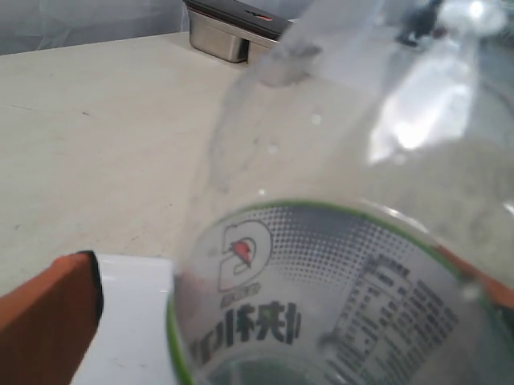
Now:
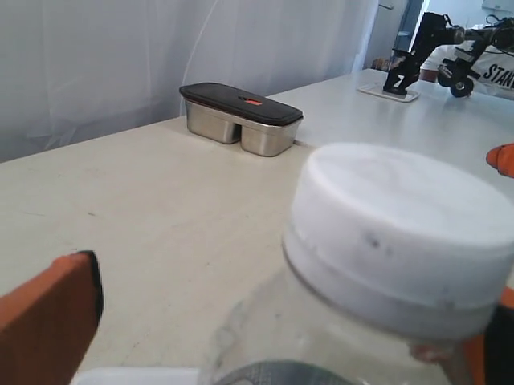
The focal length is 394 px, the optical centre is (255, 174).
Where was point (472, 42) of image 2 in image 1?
out of view
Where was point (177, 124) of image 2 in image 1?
[178, 38]
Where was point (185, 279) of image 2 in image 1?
[187, 183]
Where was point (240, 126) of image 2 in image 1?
[248, 42]
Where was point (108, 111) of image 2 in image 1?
[105, 16]
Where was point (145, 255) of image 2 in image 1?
[145, 157]
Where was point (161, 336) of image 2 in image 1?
[161, 232]
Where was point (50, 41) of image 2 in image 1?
out of view
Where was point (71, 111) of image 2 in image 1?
[64, 11]
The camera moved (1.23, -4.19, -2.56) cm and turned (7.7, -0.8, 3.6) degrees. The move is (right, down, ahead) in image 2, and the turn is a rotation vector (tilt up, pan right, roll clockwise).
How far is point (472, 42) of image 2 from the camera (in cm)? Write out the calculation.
In image 1: out of view, so can't triangulate
Estimated depth ~ 124.5 cm
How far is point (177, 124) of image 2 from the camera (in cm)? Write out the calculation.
In image 1: (178, 38)
Lens distortion: small
With the camera's turn undone = (178, 38) rotated by (-7.7, 0.8, -3.6) degrees = (180, 100)
Parallax in y = 100 - 124 = -24 px
Pixels from centre = 100 - 174 = -74 px
Depth = (focal length * move down - pixels from centre * move ahead) / parallax = (394 * (-4.19) - (-74) * (-2.56)) / (-24) = (-1650.86 - 189.44) / (-24) = -1840.3 / (-24) = 76.7 cm
